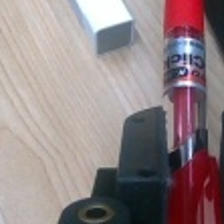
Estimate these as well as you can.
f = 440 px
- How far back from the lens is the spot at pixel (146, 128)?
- 3.7 inches.
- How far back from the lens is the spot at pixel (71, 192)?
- 6.9 inches.
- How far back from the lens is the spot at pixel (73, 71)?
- 8.1 inches.
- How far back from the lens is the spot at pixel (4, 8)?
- 8.9 inches.
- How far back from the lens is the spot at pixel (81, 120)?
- 7.6 inches.
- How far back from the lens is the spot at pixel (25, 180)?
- 7.0 inches.
